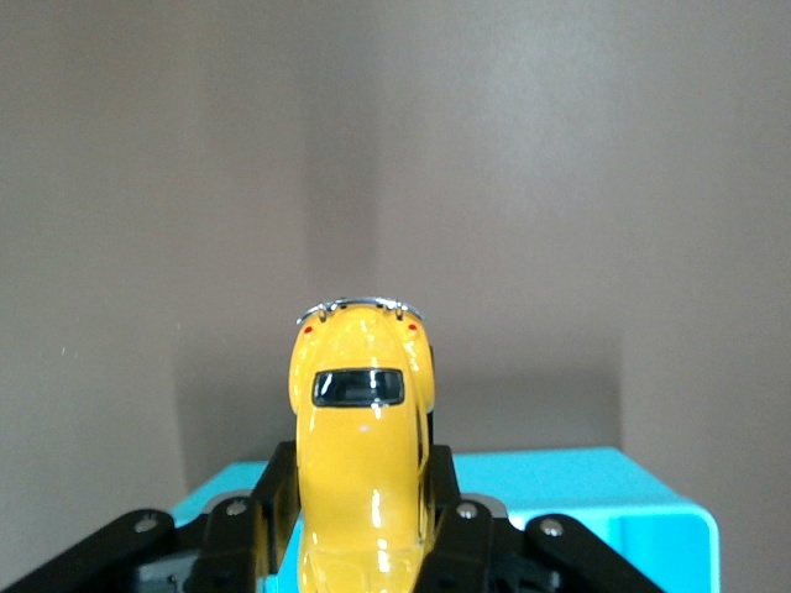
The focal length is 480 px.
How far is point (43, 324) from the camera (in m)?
0.364
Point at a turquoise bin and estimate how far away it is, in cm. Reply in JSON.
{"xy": [665, 534], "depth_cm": 28.4}
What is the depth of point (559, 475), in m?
0.308
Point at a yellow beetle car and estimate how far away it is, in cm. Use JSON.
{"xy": [361, 376], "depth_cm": 14.8}
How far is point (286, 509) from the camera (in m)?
0.137
